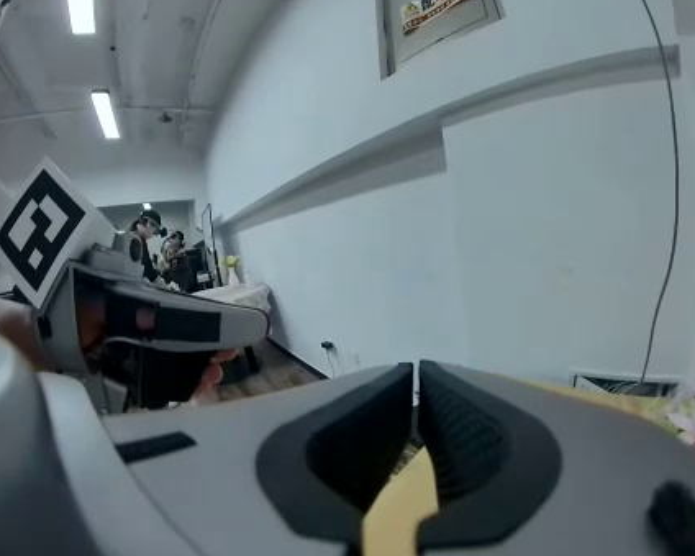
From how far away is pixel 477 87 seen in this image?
0.47 metres

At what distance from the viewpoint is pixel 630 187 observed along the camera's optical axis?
0.29m

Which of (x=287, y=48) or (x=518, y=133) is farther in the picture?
(x=287, y=48)

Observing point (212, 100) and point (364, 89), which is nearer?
point (364, 89)

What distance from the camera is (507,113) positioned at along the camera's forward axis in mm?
467

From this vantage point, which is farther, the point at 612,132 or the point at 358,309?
the point at 358,309

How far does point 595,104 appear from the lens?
0.29 meters

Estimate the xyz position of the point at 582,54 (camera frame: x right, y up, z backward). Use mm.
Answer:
(479, 480, -242)

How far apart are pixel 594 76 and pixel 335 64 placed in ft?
3.45

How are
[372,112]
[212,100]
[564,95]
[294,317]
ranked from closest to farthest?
1. [564,95]
2. [372,112]
3. [294,317]
4. [212,100]

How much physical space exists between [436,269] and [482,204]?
348mm

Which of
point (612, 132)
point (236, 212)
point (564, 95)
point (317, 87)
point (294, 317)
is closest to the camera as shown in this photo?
point (612, 132)

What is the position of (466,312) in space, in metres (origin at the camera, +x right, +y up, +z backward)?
(0.373, -0.120, -0.733)

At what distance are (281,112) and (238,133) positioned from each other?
1.09 metres

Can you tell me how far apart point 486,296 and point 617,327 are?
0.38 m

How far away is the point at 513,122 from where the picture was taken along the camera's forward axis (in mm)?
461

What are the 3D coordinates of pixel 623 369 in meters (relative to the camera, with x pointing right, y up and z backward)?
(0.675, -0.278, -0.379)

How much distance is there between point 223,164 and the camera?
9.250 feet

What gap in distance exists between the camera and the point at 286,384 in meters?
2.08

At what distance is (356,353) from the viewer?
1501 millimetres

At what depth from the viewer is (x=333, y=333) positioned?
1664 mm

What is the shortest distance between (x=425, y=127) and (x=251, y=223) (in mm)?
2284

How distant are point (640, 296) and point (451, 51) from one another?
836 millimetres
